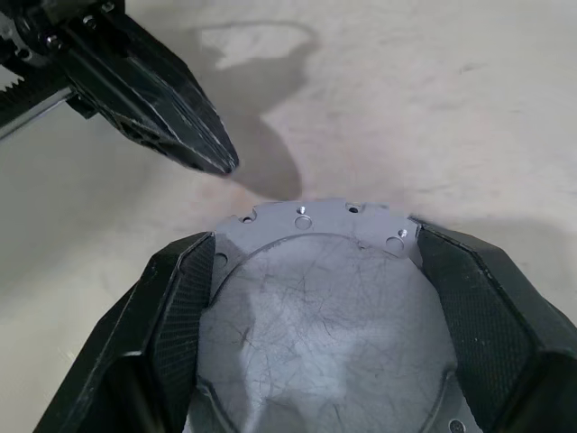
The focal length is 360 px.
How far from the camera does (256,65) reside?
0.225 meters

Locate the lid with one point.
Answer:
(325, 316)

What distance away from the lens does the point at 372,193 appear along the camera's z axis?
156 mm

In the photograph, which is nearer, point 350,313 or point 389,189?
point 350,313

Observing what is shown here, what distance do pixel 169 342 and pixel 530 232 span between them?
13.6 cm

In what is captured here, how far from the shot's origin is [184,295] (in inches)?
3.03

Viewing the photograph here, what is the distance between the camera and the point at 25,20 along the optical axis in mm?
114

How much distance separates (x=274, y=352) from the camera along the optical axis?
3.29 inches

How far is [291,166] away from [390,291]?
0.096 m

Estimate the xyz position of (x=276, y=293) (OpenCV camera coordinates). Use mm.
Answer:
(-2, 20, 94)

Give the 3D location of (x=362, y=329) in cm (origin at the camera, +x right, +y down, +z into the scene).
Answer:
(1.9, 2.8, 8.6)

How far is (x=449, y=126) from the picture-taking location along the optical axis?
6.82 inches

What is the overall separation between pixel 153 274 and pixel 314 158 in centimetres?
11.5

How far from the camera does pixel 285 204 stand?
4.42 inches

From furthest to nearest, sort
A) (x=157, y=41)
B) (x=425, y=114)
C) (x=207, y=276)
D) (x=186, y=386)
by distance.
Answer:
(x=425, y=114) → (x=157, y=41) → (x=207, y=276) → (x=186, y=386)

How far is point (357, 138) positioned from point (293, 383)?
129mm

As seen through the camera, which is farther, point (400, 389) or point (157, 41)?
point (157, 41)

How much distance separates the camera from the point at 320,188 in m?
0.163
